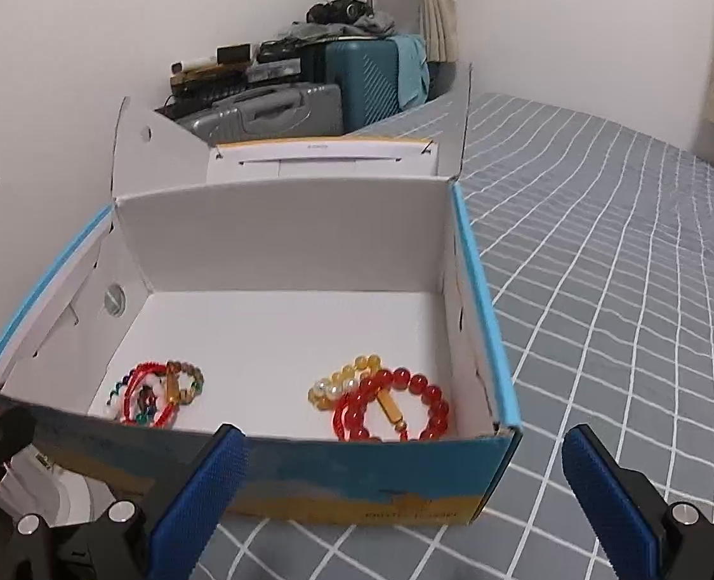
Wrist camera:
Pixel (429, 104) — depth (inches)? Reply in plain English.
The range from the camera to pixel (429, 104) is 42.6 in.

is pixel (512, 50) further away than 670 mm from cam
yep

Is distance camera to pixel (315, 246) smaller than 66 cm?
yep

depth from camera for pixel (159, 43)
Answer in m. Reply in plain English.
The camera is separated from pixel (159, 43) by 0.728 m.

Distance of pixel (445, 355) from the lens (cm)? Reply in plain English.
The depth of pixel (445, 355) is 31.3 cm.

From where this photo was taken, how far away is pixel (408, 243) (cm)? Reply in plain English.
The distance from the camera to pixel (408, 243) is 34.7 cm.

